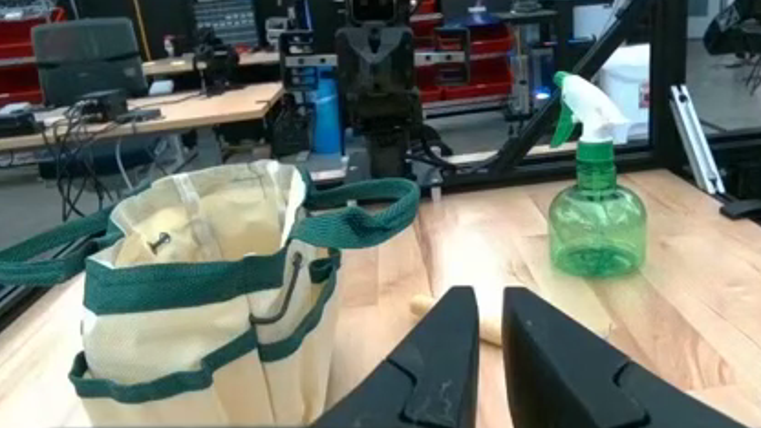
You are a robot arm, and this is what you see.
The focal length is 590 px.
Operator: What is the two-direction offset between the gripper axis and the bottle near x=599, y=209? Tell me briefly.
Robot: Go 124 millimetres to the right and 110 millimetres down.
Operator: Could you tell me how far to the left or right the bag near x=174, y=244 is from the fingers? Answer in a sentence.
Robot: The sideways correction needed to align the end effector with the bag near x=174, y=244 is 189 millimetres to the left.
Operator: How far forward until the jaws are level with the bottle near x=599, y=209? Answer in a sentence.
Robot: The approach depth from the fingertips to the bottle near x=599, y=209 is about 375 millimetres.
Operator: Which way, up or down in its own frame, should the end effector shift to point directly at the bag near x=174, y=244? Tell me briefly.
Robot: It's down in the gripper's frame.
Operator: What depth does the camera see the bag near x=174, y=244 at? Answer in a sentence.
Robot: The camera is separated from the bag near x=174, y=244 by 398 millimetres.
